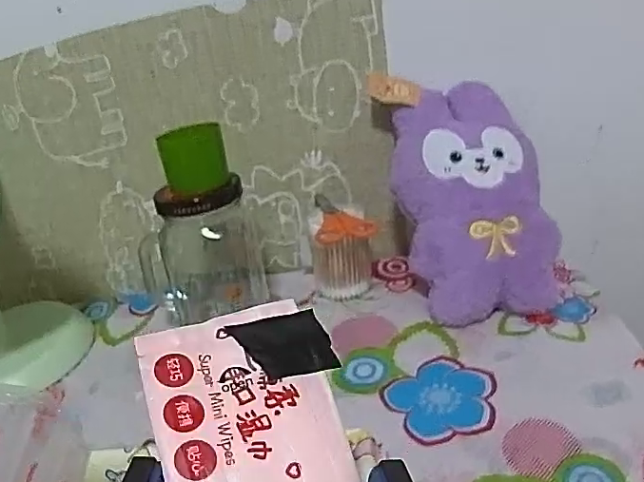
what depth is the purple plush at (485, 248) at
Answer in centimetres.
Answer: 44.3 centimetres
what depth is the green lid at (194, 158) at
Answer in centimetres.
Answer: 42.7 centimetres
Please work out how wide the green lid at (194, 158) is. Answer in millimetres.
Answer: 47 millimetres
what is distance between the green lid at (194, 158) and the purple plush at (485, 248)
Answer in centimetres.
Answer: 23.9 centimetres
